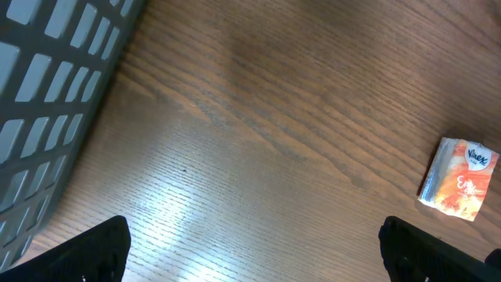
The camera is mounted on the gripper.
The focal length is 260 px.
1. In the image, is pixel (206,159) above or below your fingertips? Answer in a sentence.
In the image, pixel (206,159) is above the fingertips.
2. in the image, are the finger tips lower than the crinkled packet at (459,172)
Yes.
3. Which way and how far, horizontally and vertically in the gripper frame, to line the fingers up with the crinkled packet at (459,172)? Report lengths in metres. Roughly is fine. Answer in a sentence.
Aligning the claw with the crinkled packet at (459,172) in the gripper frame takes 0.21 metres to the right and 0.07 metres down.
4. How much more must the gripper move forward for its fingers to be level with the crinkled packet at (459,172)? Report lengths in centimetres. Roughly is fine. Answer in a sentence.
Moving straight along its axis, the tool tip reaches the level of the crinkled packet at (459,172) after 14 centimetres.
